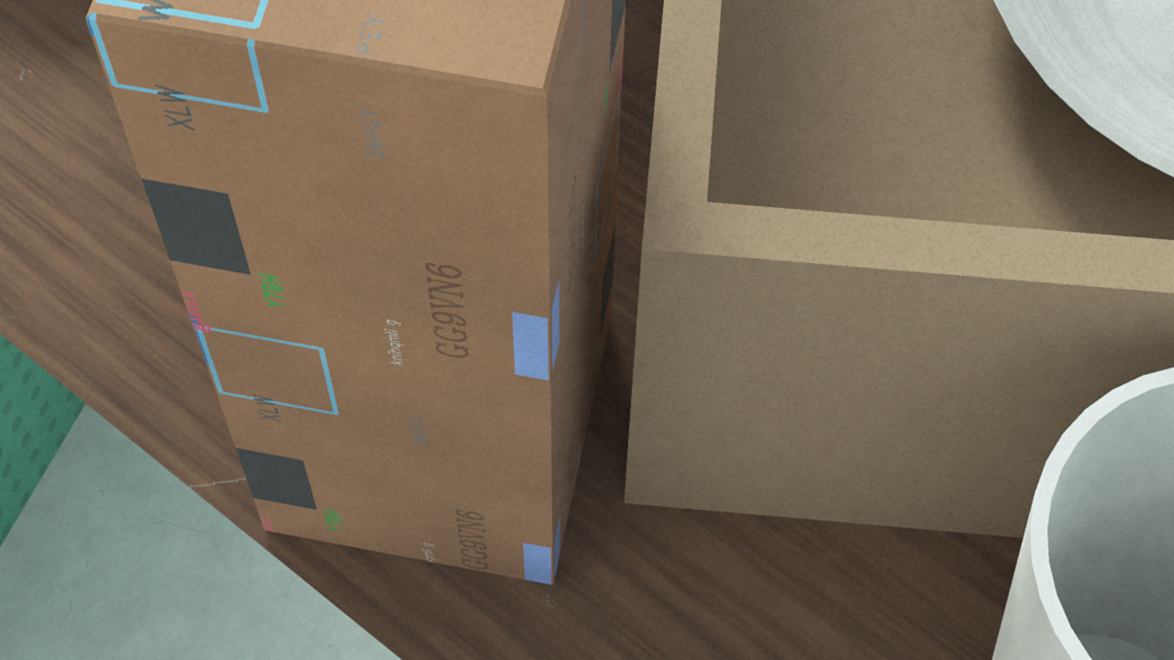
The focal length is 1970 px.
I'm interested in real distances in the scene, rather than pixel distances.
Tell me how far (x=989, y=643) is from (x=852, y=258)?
132mm

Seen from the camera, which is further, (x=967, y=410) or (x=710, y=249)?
(x=967, y=410)

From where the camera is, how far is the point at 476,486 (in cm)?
41.8

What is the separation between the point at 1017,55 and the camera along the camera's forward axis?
1.746 feet

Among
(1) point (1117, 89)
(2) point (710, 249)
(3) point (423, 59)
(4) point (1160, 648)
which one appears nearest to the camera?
(3) point (423, 59)

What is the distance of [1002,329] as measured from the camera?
0.381 meters

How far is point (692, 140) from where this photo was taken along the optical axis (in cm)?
37.8

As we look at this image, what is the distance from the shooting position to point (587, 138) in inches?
14.01

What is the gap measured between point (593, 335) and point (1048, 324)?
113 millimetres

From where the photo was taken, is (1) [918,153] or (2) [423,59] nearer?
(2) [423,59]

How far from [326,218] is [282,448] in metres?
0.103

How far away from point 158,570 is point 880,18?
1009 millimetres

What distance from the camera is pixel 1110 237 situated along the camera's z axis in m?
0.369

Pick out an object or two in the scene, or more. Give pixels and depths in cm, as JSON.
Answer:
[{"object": "box", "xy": [388, 251], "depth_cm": 33.6}]

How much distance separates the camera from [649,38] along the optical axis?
53.7 centimetres

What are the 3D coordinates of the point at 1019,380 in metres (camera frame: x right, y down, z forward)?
(0.088, 0.010, 0.399)

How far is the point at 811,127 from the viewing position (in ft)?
1.707

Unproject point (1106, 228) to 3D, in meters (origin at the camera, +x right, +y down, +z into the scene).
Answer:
(0.134, -0.026, 0.507)
